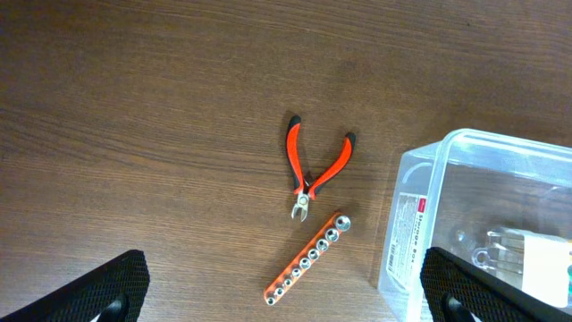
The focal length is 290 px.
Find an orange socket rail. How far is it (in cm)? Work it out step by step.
Location: (336, 226)
Edges: (264, 299), (346, 215)
Span in the image = √((346 - 264)² + (299 - 215)²) = 117 px
True span ≈ 12.2 cm
Depth = focal length · true span / span in the image = 290 · 12.2 / 117 = 30.2 cm
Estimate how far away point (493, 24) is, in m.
0.34
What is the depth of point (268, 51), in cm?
32.4
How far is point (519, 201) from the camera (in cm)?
33.4
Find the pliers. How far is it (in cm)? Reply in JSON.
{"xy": [307, 191], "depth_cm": 31.1}
